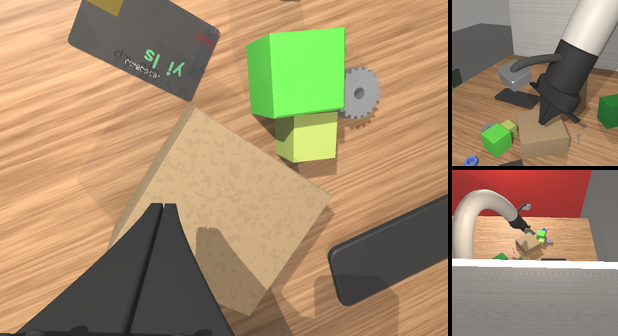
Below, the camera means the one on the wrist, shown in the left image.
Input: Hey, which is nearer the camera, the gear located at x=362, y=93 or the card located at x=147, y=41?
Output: The card is in front.
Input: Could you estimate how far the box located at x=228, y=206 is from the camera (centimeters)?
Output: 18.2 cm from the camera.
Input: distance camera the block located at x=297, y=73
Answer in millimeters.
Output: Around 170 mm.
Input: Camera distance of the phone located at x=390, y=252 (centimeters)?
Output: The camera is 27.8 cm from the phone located at x=390, y=252.
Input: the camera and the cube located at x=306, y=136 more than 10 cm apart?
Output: Yep.
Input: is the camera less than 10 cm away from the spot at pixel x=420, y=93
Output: Nope.
